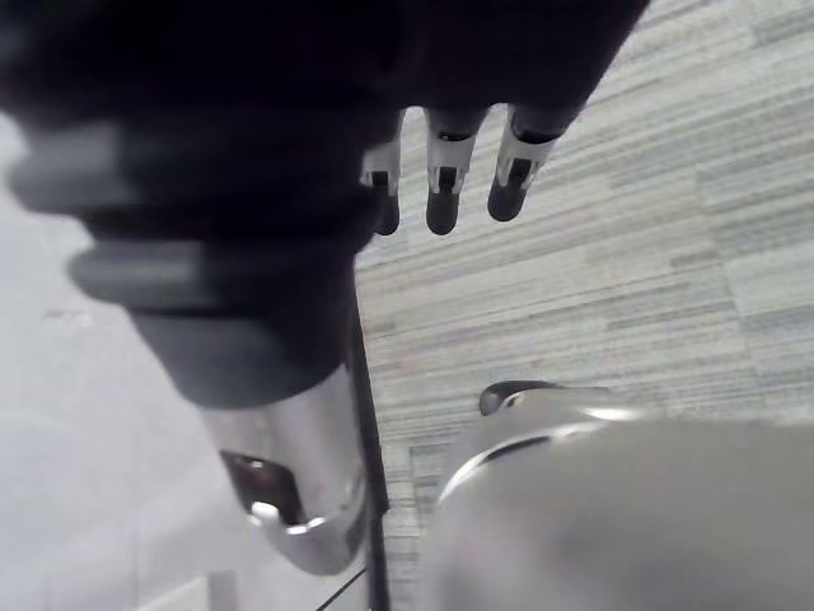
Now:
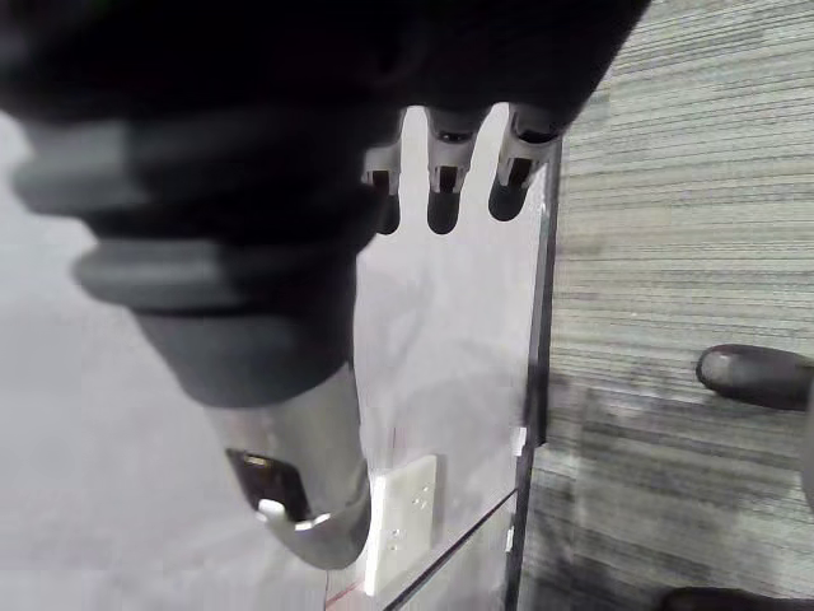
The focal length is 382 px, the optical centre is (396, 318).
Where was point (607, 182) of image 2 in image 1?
[390, 268]
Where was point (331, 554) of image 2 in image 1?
on the gripper
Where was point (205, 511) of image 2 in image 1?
out of view
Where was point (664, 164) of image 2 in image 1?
[425, 248]
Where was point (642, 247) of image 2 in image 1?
[424, 316]
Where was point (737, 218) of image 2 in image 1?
[481, 282]
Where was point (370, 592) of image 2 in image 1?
out of view
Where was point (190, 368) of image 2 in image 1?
on the gripper
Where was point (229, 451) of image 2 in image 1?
on the gripper
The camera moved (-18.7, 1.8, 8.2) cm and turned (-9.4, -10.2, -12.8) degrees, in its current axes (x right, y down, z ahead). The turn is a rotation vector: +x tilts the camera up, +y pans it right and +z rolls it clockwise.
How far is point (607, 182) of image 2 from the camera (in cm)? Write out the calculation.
Match in image 1: (390, 268)
Lens distortion: small
Without the rotation = (390, 268) rotated by (9.4, 10.2, 12.8) degrees = (478, 209)
Parallax in x = 478 - 607 = -129 px
Pixels from centre = 478 - 396 = 82 px
Depth = (focal length · move right - pixels from centre · move ahead) / parallax = (382 · (-18.7) - 82 · 8.2) / (-129) = (-7143.4 - 672.4) / (-129) = -7815.8 / (-129) = 60.6 cm
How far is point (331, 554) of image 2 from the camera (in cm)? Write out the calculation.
Match in image 1: it moves with the camera, so can't triangulate
Depth ≈ 8.8 cm
